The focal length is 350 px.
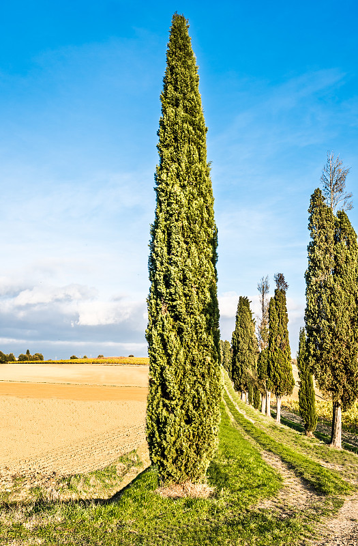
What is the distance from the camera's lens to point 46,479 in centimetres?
990

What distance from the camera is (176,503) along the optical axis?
22.7 feet

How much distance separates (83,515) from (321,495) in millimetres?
5392

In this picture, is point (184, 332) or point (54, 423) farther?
point (54, 423)

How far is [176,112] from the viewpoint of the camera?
9102 millimetres

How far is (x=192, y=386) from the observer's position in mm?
7910

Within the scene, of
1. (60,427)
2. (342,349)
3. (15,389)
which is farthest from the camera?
(15,389)

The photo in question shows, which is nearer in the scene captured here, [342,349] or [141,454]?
[141,454]

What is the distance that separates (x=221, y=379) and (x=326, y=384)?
31.1 feet

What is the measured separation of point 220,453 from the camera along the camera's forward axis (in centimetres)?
1106

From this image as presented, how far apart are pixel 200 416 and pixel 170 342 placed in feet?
5.93

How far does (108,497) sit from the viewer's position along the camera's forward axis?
830 cm

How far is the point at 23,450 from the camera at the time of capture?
13.8m

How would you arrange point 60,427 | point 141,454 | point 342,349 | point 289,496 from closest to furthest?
point 289,496 → point 141,454 → point 342,349 → point 60,427

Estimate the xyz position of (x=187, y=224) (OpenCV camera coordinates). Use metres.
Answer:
(0.20, -1.18, 8.48)

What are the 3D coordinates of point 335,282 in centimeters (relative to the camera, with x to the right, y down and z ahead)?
(725, 46, 1608)

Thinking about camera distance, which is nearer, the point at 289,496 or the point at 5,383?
the point at 289,496

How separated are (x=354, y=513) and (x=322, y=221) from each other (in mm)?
12946

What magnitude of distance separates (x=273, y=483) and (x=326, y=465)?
4.29 m

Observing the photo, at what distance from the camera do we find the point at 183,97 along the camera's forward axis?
9211mm

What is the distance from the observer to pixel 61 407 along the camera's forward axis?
1086 inches

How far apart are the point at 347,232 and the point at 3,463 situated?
675 inches

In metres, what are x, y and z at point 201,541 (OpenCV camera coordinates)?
(0.35, 4.11, 5.31)
